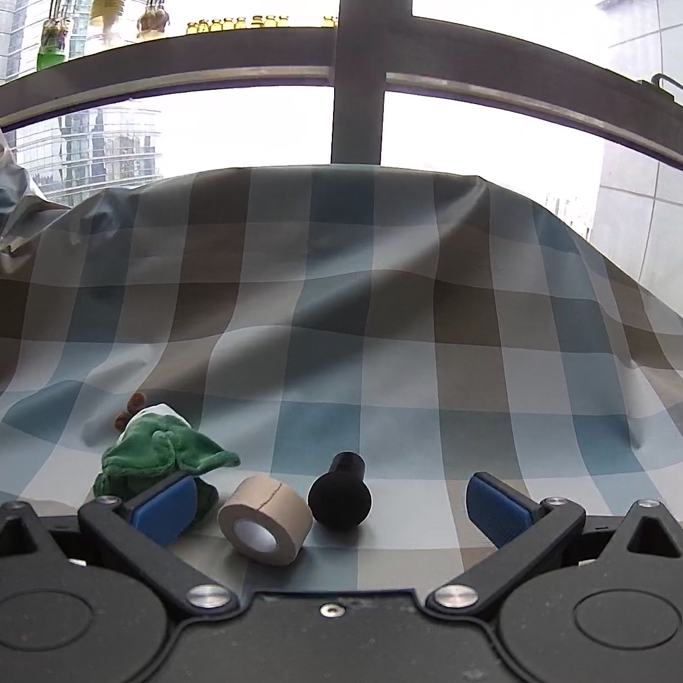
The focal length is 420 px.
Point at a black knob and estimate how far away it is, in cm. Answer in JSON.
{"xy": [338, 496], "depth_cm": 23.7}
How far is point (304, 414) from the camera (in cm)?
32.4
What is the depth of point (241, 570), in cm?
21.6
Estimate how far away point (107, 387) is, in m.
0.34
